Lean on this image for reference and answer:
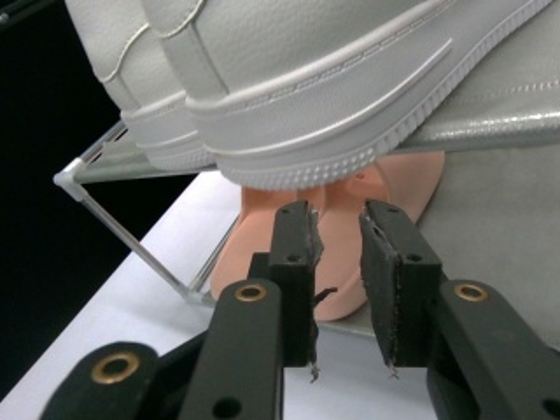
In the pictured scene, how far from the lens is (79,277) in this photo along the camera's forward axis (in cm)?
110.0

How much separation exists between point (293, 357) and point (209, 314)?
34.7cm

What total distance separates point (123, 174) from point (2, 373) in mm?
995

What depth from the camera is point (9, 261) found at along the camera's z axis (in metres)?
0.99

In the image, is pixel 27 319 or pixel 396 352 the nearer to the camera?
pixel 396 352

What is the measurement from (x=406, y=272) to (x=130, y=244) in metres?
0.37

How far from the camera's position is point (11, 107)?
3.225ft

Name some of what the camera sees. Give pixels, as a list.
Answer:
- peach shoes (331, 254)

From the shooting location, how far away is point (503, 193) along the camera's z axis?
0.33 meters

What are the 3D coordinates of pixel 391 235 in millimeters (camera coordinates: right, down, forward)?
(26, 6, 87)

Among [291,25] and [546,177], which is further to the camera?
[546,177]

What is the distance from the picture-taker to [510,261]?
11.04 inches

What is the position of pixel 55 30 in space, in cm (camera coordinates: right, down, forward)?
(-59.7, -47.8, 104.4)

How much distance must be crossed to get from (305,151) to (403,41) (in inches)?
1.83

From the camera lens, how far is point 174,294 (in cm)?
46.2

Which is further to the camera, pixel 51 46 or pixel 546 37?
pixel 51 46

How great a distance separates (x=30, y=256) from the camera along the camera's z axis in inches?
40.14

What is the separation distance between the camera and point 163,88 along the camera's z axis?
17.2cm
